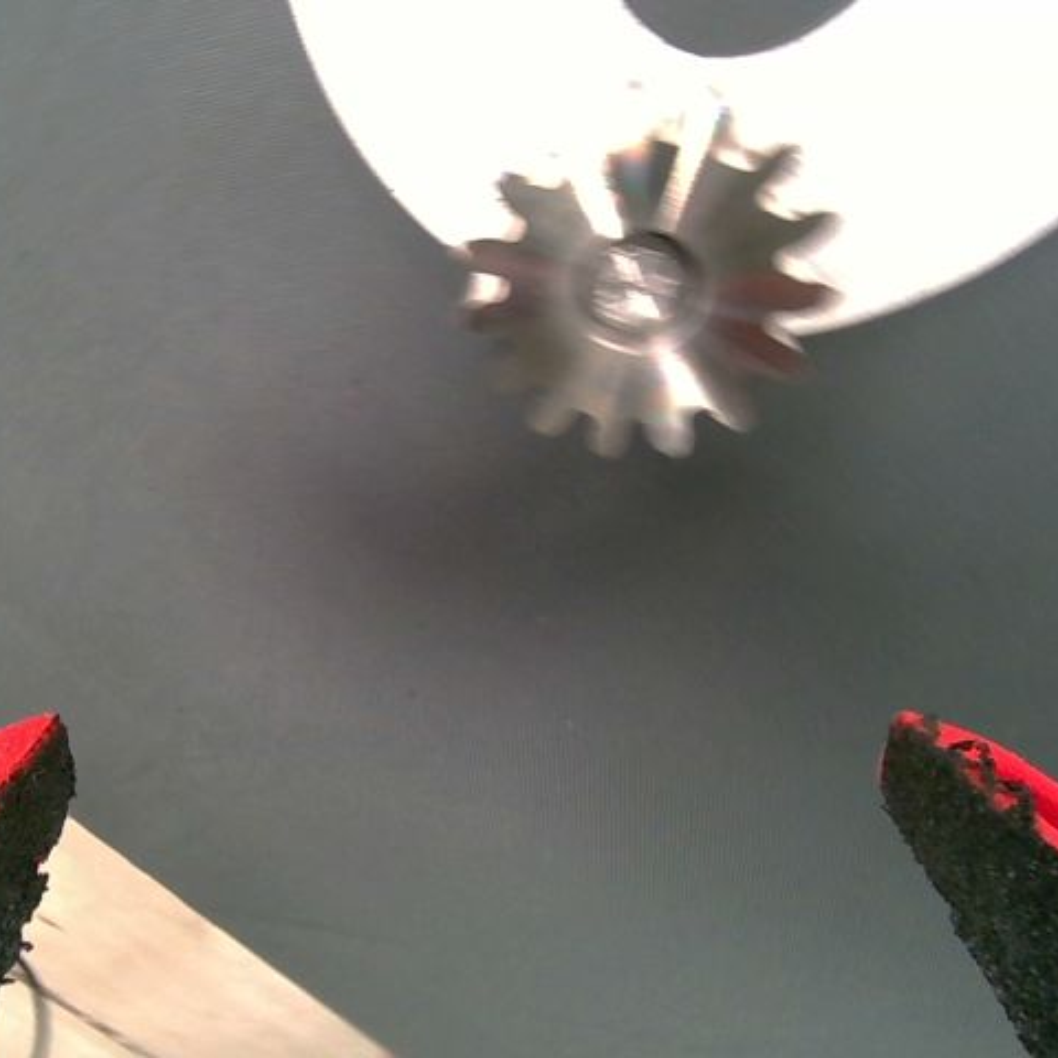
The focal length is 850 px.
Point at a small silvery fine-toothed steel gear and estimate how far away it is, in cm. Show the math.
Location: (646, 325)
Opposite edges: (612, 155), (696, 416)
Size in the image = √((696 - 612)² + (416 - 155)²) = 274 px
Physical size ≈ 3.7 cm
Depth = focal length × physical size / size in the image = 850 × 3.7 / 274 = 11.5 cm
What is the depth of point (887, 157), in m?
0.119
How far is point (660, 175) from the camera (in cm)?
10.9
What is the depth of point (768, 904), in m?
0.218
